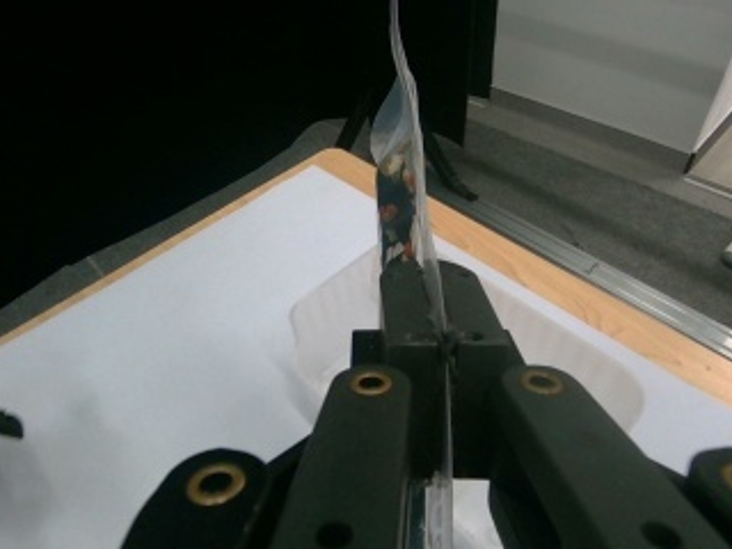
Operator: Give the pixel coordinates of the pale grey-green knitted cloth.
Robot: no pale grey-green knitted cloth visible
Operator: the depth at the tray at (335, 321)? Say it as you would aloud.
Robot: forty-three centimetres
